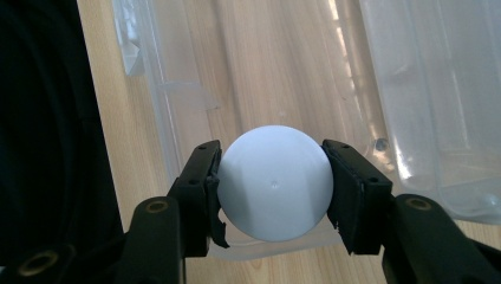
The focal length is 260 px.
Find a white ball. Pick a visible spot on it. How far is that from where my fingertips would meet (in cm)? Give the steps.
Where the fingertips would meet: pixel (270, 157), depth ≈ 11.2 cm
White ball: pixel (275, 188), depth ≈ 7.4 cm
Ahead = object depth − fingertip depth = 7.4 − 11.2 = -3.8 cm
Right of the fingertips ≈ -0.1 cm
Down from the fingertips ≈ 0.7 cm
Distance = √(ahead² + right² + down²) = √((-3.8)² + (-0.1)² + 0.7²) = 3.9 cm
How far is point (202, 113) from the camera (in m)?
0.237
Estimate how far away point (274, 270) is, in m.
0.234
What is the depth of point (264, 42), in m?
0.234
